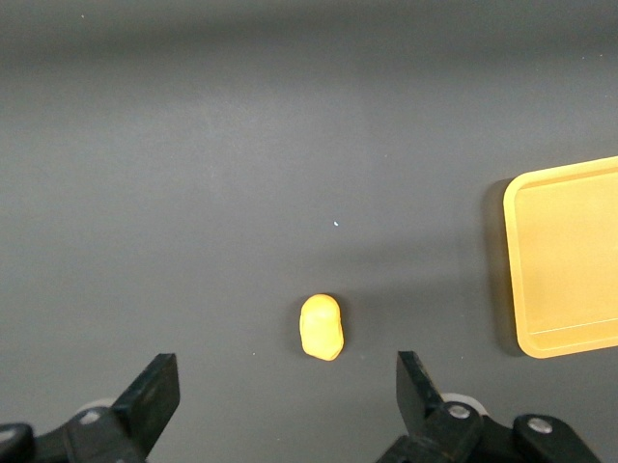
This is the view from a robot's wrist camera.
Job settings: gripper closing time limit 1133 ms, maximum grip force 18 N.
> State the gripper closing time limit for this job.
The gripper closing time limit is 1133 ms.
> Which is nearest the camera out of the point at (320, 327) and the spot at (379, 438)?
The point at (320, 327)
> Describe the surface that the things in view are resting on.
They are resting on a plain, smooth grey surface.
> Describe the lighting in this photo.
The lighting is soft and somewhat dim, with a darker band across the top.
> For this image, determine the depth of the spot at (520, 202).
514 mm
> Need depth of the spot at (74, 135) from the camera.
502 mm
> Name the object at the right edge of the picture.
A yellow tray
